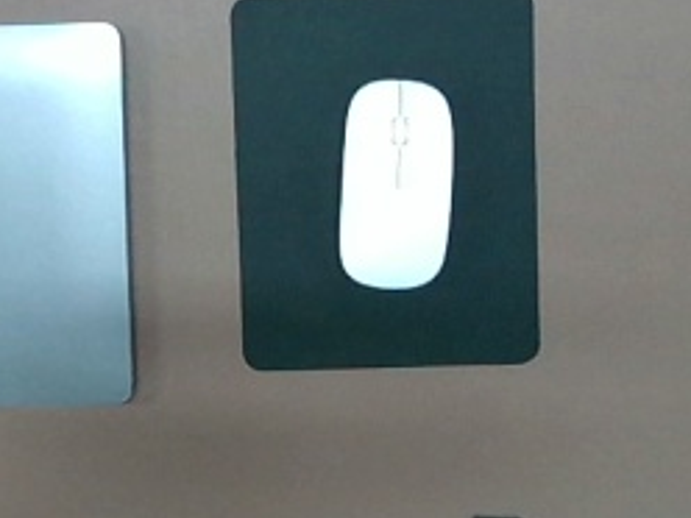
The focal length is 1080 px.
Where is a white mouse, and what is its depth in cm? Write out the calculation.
Pixel: (399, 121)
Endpoints: (391, 289), (401, 83)
Size in pixels = sqrt((401 - 391)^2 + (289 - 83)^2) = 206 px
Real size ≈ 11.3 cm
Distance = focal length * real size / size in pixels = 1080 * 11.3 / 206 = 59.2 cm
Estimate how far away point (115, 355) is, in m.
0.594
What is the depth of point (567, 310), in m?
0.592
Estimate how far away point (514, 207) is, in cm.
58.8
